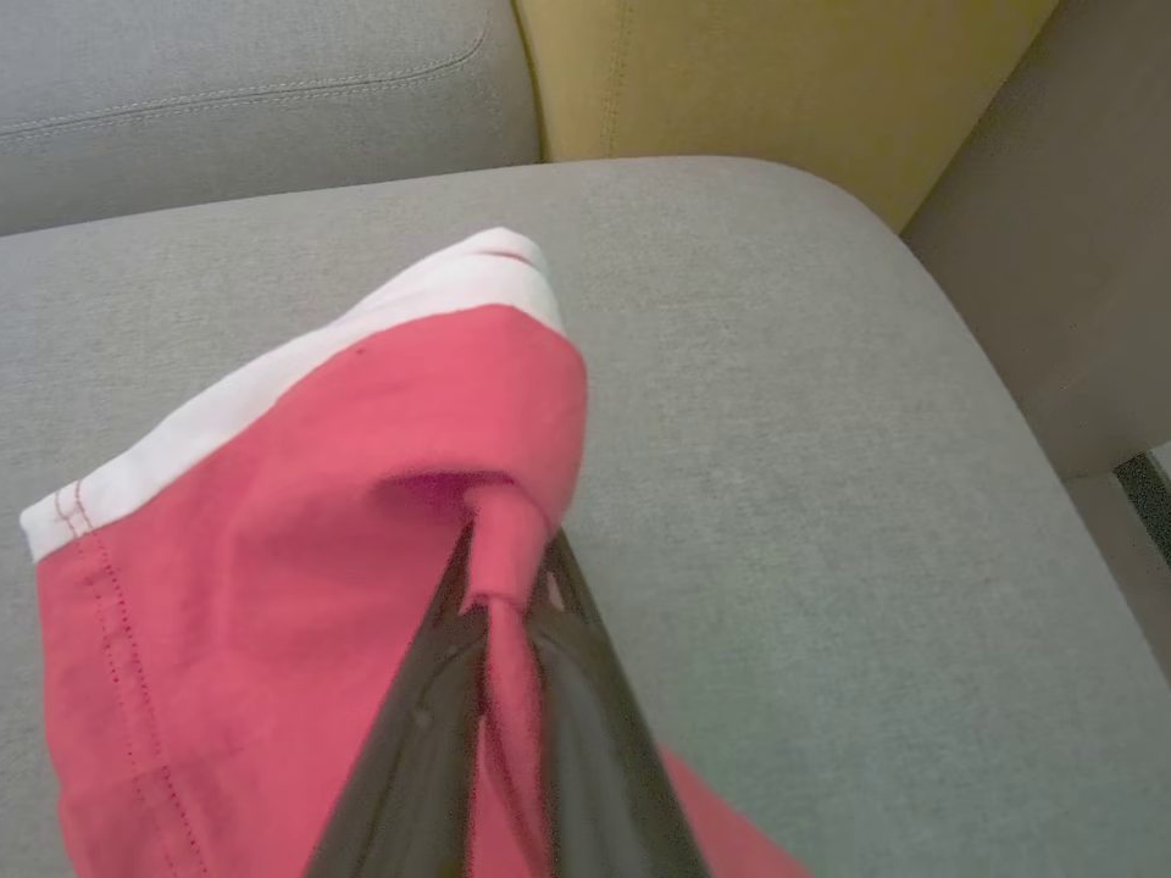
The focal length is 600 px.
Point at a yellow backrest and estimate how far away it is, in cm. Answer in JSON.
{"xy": [836, 87], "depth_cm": 36.1}
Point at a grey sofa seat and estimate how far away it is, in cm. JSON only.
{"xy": [884, 650], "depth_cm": 19.2}
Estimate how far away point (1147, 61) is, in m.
0.326
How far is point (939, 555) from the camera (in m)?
0.209
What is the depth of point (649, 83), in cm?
37.2
